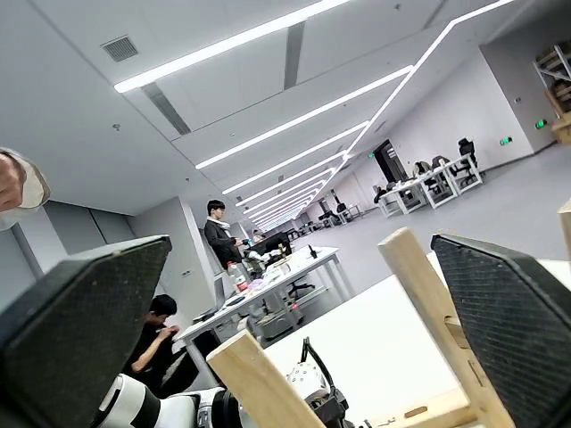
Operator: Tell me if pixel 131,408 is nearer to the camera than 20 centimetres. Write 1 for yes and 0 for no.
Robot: 0
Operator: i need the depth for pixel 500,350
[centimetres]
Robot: It's 6.8 centimetres away.
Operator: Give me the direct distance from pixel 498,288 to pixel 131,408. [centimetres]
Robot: Around 40.0 centimetres, point to point.
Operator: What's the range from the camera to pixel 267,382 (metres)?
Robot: Looks like 0.207 metres.
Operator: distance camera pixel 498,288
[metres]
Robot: It's 0.066 metres away.
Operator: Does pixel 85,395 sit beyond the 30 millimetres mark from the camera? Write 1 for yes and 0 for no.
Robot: 1
